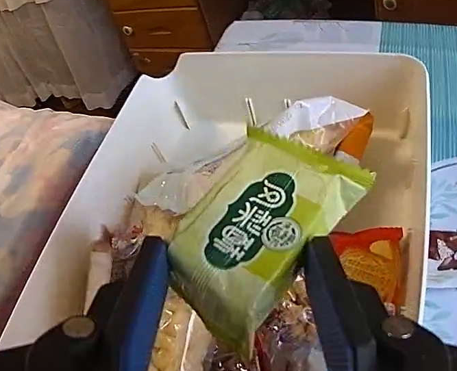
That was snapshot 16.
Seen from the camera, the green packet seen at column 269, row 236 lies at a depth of 11.9 cm.
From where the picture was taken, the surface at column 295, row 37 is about 48.4 cm away.
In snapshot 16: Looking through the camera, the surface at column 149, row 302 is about 9.5 cm away.
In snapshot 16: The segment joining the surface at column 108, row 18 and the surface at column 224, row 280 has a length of 141.1 cm.
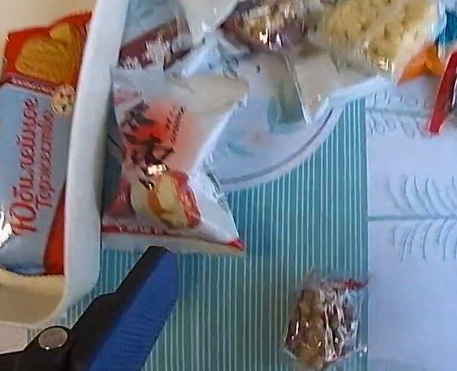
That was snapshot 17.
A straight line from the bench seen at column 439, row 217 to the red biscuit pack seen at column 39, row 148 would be 28.3 cm long.
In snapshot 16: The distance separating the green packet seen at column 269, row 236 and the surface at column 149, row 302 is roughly 4.1 cm.
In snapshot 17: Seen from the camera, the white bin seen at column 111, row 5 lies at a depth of 20.7 cm.
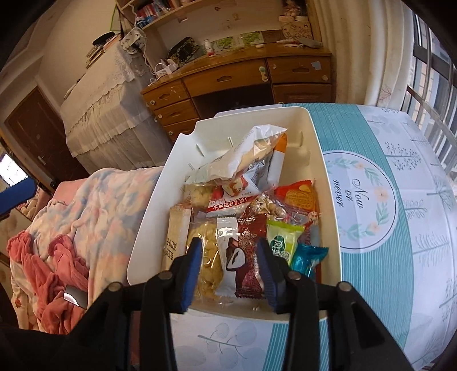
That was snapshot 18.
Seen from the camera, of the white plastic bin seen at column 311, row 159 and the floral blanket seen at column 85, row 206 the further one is the floral blanket.
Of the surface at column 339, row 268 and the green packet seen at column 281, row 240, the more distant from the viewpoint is the green packet seen at column 281, row 240.
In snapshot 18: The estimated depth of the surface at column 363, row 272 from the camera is 17.2 cm.
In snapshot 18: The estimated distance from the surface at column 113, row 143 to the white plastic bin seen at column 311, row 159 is 158.1 cm.
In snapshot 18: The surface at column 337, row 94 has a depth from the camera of 62.9 cm.
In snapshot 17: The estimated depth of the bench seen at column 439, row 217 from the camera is 29.1 cm.
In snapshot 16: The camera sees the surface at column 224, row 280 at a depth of 11.5 cm.
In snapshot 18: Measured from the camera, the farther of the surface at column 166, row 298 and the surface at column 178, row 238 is the surface at column 178, row 238.
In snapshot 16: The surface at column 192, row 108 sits 41.7 cm from the camera.
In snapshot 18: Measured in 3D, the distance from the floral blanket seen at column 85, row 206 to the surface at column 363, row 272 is 108.7 cm.
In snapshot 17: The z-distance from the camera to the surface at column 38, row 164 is 23.4 cm.
